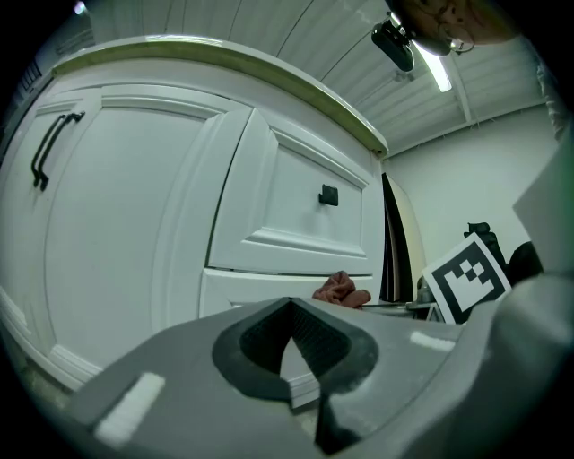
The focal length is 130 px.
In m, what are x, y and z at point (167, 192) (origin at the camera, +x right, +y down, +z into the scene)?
(-0.124, -0.038, 0.110)

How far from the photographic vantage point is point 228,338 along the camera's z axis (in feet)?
0.168

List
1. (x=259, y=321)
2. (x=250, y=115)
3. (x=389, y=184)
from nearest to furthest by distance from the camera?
(x=259, y=321), (x=250, y=115), (x=389, y=184)

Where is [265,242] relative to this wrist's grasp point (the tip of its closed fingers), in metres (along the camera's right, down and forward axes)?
(-0.033, -0.038, 0.043)

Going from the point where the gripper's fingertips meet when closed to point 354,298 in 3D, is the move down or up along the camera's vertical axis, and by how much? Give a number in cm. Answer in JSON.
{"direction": "down", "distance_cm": 2.8}

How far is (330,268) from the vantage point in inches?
7.62

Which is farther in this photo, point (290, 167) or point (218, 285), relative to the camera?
point (290, 167)

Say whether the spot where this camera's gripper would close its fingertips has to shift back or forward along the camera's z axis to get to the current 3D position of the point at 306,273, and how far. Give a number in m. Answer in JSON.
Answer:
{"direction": "forward", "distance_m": 0.063}

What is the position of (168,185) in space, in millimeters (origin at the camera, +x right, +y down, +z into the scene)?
(-124, -46, 111)

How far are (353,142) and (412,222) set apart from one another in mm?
2123

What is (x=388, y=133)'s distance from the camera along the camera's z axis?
189.2cm

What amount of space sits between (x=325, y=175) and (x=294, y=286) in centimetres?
18.0

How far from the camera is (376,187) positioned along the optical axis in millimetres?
284

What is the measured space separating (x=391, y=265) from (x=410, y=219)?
33.19 inches

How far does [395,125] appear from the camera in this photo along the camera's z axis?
65.38 inches

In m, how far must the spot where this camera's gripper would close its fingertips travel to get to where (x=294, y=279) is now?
0.053

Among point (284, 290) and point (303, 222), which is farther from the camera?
point (303, 222)

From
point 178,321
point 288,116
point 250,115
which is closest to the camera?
point 178,321

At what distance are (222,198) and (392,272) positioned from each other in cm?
179.5

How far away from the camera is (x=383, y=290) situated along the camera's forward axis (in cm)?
132.9

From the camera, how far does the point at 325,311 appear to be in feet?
0.262

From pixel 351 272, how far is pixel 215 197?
0.232 meters

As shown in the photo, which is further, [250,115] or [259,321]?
[250,115]

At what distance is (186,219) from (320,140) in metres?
0.235

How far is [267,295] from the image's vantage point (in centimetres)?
14.3

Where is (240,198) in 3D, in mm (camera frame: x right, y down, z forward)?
(-51, -34, 144)

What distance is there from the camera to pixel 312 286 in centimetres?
17.3
